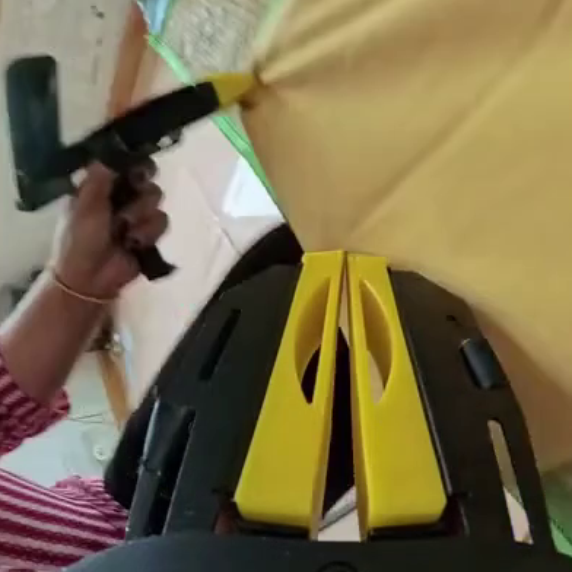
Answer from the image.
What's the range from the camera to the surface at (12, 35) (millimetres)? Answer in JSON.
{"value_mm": 2047}
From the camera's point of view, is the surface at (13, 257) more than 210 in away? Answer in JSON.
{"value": false}
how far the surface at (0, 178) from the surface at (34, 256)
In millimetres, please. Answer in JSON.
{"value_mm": 843}
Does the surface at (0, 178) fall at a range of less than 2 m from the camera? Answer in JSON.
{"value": false}
